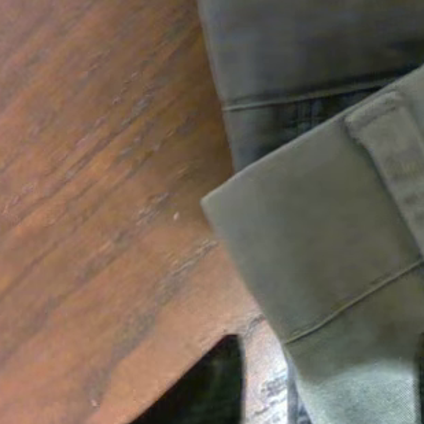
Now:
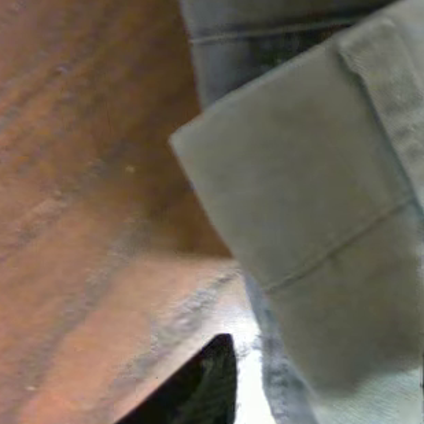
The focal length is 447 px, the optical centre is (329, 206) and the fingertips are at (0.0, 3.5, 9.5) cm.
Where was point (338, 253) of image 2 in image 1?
[348, 312]
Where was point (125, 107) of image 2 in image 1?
[172, 161]
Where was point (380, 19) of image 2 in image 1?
[387, 93]
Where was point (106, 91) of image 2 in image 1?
[156, 146]
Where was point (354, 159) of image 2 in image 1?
[364, 225]
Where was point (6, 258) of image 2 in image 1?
[75, 290]
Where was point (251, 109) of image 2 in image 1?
[267, 178]
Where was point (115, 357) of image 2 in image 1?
[164, 382]
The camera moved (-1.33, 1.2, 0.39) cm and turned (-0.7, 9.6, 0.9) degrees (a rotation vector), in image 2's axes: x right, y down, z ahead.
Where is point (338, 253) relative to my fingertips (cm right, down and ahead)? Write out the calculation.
Same point in image 1: (348, 312)
Lens distortion: small
Without the rotation = (348, 312) rotated by (0.7, -9.6, -0.9) degrees = (274, 307)
Shift in x = 274 - 338 = -64 px
Pixels from centre = 274 - 329 = -55 px
Depth = (focal length × move right - pixels from centre × move ahead) / shift = (447 × (-1.33) - (-55) × 0.39) / (-64) = (-594.51 - (-21.45)) / (-64) = -573.06 / (-64) = 9.0 cm
Right of the camera = (x - centre x) × depth / focal length = (338 - 329) × 9.0 / 447 = 0.2 cm
Down from the camera = (y - centre y) × depth / focal length = (253 - 206) × 9.0 / 447 = 0.9 cm
From the fingertips = (right, down, depth) - fingertips = (0.2, 0.9, 9.0) - (0.0, 3.5, 9.5) = (0.2, -2.6, -0.5) cm
If I closed now, would that point be between the fingertips? no
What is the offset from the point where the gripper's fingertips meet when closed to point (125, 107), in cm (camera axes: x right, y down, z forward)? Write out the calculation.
Same point in image 1: (172, 161)
Lens distortion: small
Without the rotation = (172, 161) rotated by (0.7, -9.6, -0.9) degrees = (81, 155)
Shift in y = 155 - 107 = 48 px
Pixels from centre = 155 - 206 = -51 px
Depth = (focal length × move down - pixels from centre × move ahead) / shift = (447 × 1.2 - (-51) × 0.39) / 48 = (536.4 - (-19.89)) / 48 = 556.29 / 48 = 11.6 cm
Right of the camera = (x - centre x) × depth / focal length = (125 - 329) × 11.6 / 447 = -5.3 cm
Down from the camera = (y - centre y) × depth / focal length = (107 - 206) × 11.6 / 447 = -2.6 cm
From the fingertips = (right, down, depth) - fingertips = (-5.3, -2.6, 11.6) - (0.0, 3.5, 9.5) = (-5.3, -6.1, 2.1) cm
If I closed now, would that point be between the fingertips? no
